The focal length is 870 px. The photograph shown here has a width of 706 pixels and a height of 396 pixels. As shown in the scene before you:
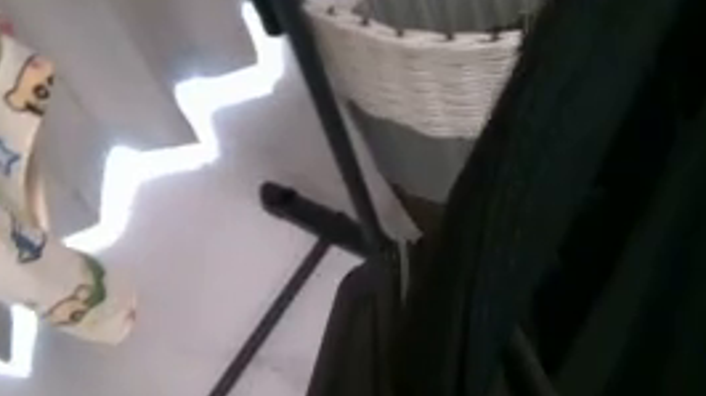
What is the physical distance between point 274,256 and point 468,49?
56.4 centimetres

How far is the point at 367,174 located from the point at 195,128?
0.437m

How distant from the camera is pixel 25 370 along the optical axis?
3.997ft

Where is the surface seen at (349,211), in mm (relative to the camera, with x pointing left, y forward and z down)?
(7, 1255, 22)

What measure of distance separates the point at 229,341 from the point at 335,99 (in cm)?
40.7

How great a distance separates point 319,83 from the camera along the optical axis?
0.910 metres

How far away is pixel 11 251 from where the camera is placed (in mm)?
438

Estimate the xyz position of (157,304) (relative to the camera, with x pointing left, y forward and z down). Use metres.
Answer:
(0.281, 1.235, 0.154)

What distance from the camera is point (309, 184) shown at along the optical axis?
1.301 meters

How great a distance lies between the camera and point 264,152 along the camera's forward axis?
53.33 inches

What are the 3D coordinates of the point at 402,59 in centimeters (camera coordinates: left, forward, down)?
(-4.4, 80.6, -12.2)

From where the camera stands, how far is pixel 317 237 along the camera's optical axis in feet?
4.084

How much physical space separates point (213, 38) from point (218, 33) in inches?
0.55

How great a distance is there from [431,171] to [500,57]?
0.715 ft

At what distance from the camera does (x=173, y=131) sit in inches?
55.85

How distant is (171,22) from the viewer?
1.545m

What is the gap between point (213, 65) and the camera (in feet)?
4.885
